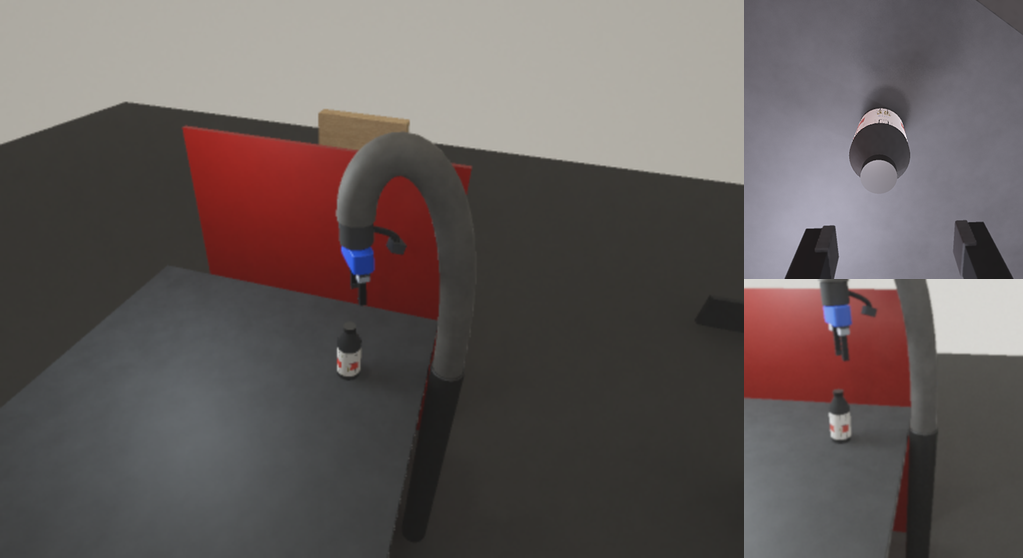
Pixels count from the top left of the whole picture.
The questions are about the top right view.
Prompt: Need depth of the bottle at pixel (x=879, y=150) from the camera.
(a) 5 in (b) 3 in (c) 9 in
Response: c

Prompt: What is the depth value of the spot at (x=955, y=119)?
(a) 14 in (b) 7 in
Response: a

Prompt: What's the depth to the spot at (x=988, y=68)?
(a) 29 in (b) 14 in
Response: b

